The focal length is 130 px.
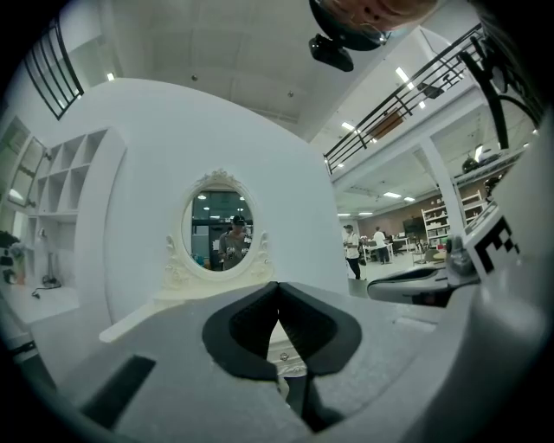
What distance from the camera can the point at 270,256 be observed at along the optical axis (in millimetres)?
833

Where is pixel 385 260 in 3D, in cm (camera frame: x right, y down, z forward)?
(473.2, 182.2, 461.8)

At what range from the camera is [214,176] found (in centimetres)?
78.0

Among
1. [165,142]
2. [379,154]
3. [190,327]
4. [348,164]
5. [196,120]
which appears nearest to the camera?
[190,327]

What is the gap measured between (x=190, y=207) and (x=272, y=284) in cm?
84.7

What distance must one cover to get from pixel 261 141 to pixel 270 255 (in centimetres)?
95.4

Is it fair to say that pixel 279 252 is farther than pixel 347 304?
Yes

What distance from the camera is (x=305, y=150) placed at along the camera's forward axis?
1249mm

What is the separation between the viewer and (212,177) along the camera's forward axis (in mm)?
778

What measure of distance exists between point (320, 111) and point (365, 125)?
1743mm

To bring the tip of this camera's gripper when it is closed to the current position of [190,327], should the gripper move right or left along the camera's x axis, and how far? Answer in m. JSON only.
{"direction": "left", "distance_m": 0.049}

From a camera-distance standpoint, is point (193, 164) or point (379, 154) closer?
point (193, 164)

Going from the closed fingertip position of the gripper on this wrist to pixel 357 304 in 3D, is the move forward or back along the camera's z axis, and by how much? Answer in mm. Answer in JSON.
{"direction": "back", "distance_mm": 47}

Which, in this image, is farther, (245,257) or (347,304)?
(245,257)

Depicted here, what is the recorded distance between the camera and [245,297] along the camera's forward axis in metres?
0.080

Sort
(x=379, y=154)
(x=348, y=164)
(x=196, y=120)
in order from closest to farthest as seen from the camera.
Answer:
1. (x=196, y=120)
2. (x=379, y=154)
3. (x=348, y=164)

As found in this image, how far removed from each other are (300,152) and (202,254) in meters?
1.221

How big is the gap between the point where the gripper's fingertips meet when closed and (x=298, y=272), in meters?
0.854

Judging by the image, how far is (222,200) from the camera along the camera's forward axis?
83.2cm

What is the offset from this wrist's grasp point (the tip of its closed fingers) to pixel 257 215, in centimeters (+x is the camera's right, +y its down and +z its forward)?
(-13.8, -8.2, 74.2)

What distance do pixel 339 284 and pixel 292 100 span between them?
17.496 feet

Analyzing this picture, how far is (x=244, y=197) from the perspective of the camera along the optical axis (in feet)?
2.831

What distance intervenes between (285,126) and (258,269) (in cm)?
547.5

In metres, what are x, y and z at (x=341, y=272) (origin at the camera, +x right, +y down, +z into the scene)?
(0.574, 0.482, 1.054)

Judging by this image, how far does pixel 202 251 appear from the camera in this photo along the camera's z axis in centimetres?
71.3

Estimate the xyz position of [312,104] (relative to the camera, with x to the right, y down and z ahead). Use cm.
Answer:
(120.1, -399.4, 358.2)

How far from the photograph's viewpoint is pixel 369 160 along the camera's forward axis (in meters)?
2.660
